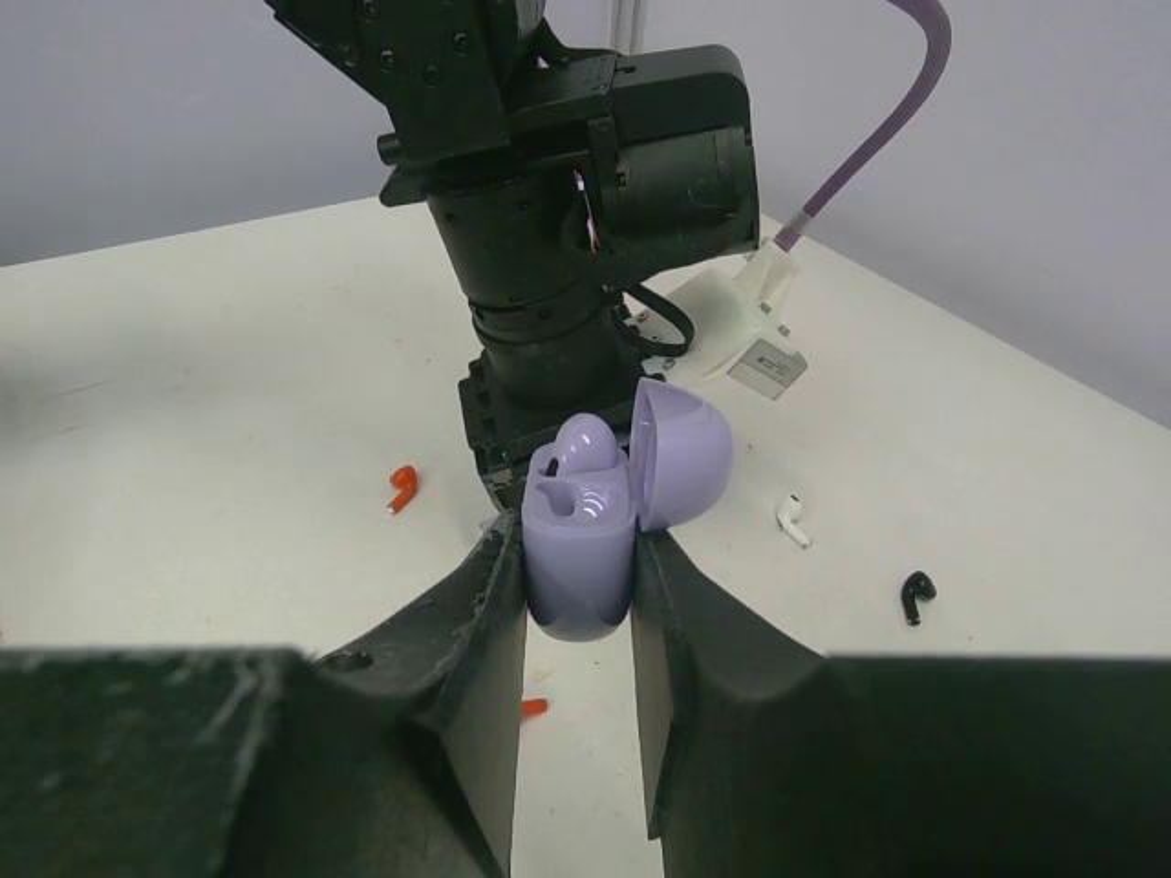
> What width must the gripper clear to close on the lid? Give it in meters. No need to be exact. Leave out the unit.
0.02
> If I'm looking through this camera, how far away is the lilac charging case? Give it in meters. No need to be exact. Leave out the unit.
0.12
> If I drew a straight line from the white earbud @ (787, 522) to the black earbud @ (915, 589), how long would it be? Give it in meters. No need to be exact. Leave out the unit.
0.08
